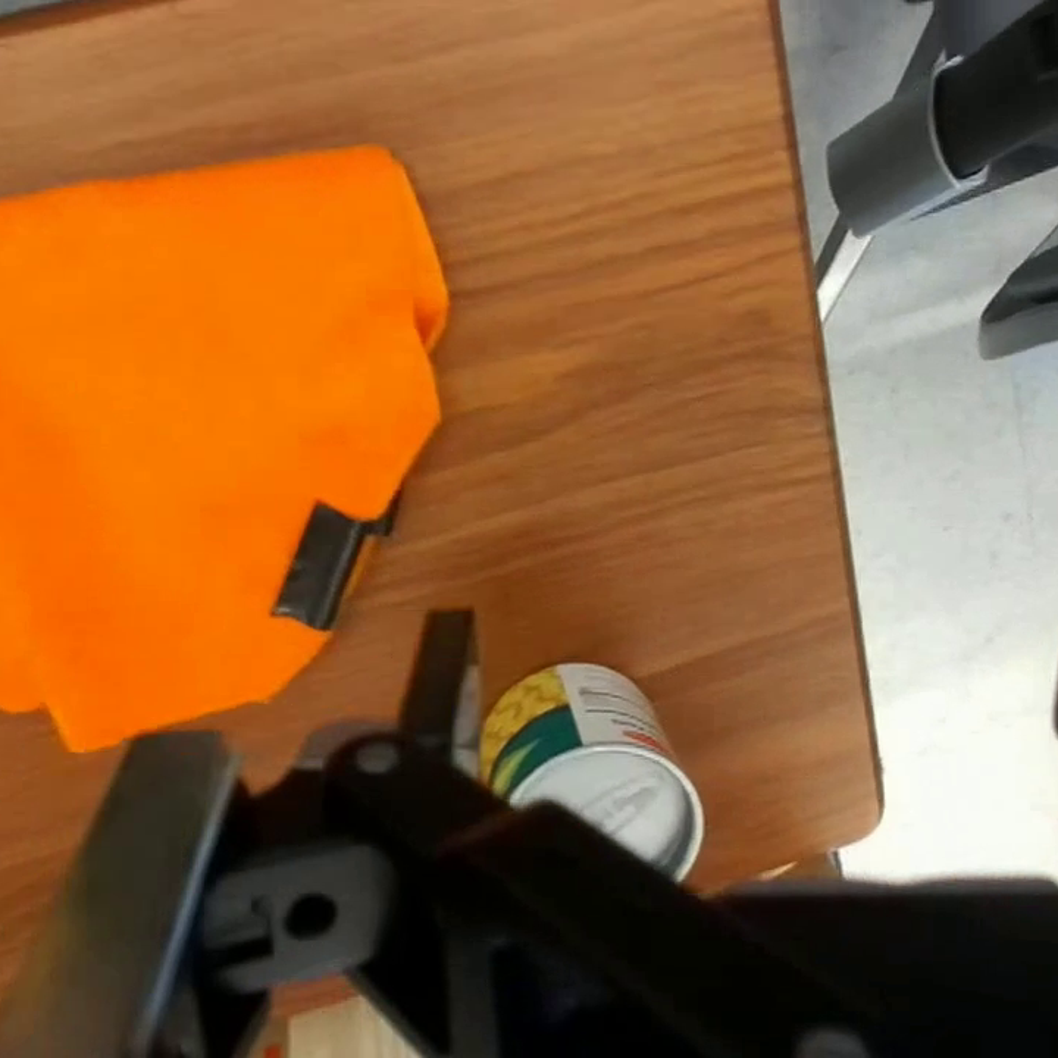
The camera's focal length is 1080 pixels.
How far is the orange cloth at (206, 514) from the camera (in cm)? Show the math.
Real span ≈ 15.7 cm
Endpoints: (106, 183), (262, 697)
Apparent span = √((262 − 106)² + (697 − 183)²) = 537 px
Distance from the camera = focal length × real span / apparent span = 1080 × 15.7 / 537 = 31.6 cm
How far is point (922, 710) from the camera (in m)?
1.355
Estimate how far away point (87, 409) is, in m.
0.311
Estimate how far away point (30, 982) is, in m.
0.084
